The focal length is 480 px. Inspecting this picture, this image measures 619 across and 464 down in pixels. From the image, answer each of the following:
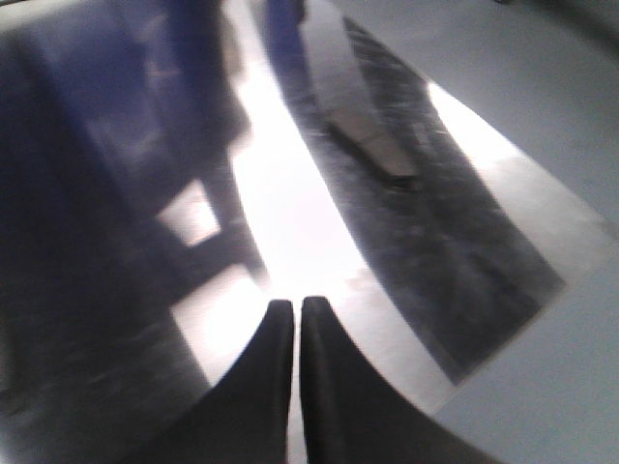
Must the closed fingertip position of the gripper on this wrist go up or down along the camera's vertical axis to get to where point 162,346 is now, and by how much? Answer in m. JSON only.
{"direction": "down", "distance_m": 0.056}

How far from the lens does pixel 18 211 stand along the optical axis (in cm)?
36.6

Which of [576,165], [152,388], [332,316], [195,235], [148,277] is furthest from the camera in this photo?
[576,165]

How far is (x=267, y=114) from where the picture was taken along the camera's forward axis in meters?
0.461

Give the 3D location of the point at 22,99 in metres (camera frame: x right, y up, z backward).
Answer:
(-0.250, 0.103, -0.442)

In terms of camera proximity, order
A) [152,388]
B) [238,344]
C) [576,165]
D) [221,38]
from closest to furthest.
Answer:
[152,388], [238,344], [221,38], [576,165]

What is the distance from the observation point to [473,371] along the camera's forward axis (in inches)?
12.81

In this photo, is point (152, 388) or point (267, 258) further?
point (267, 258)

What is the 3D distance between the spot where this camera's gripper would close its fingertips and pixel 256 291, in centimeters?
22.6

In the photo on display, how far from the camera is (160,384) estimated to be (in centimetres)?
29.6

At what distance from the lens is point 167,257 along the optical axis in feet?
1.155

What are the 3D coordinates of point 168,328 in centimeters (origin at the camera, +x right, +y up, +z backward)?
(-8.5, -7.7, -31.8)

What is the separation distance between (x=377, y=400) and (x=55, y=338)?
0.289 metres

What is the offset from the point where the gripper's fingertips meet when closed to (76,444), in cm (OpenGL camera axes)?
(-12.3, -9.9, -15.0)

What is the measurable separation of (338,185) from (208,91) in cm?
16.9

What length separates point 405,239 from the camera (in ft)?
1.248

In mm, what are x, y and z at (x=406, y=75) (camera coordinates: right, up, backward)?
(107, 135, -475)

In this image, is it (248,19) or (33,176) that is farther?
(248,19)

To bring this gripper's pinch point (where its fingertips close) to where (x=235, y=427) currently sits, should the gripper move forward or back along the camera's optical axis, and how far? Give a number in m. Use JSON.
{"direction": "back", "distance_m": 0.054}

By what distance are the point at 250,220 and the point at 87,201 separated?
0.127 m

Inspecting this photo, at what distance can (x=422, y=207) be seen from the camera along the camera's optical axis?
398mm

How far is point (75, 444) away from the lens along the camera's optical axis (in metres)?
0.271

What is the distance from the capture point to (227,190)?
0.399 metres

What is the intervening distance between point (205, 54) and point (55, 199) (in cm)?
22.7

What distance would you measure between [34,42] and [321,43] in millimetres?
295

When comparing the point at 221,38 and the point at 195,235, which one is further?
the point at 221,38

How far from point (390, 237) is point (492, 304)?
87 millimetres
